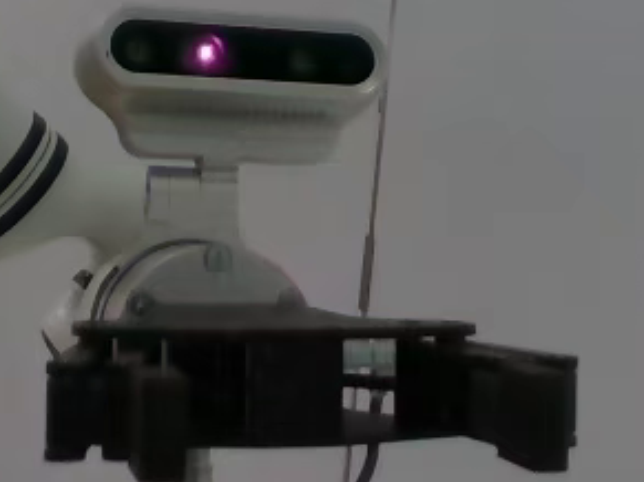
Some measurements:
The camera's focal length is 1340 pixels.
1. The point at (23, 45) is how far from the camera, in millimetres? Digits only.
666
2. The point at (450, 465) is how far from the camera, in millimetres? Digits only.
705
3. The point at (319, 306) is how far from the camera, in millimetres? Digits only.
690
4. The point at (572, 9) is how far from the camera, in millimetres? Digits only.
685
